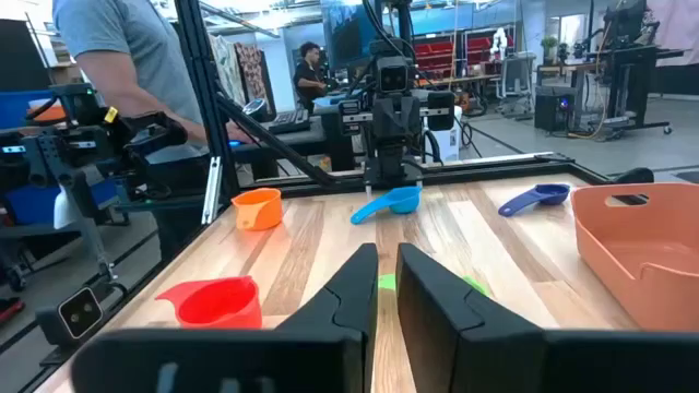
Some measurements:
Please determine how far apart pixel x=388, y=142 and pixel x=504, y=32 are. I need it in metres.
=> approx. 4.89 m
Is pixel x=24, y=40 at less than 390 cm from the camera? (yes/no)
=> yes
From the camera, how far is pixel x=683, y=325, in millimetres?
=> approx. 275 mm
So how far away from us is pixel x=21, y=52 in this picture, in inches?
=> approx. 95 in
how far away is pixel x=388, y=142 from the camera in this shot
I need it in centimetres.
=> approx. 74 cm
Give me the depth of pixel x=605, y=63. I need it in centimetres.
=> approx. 399 cm
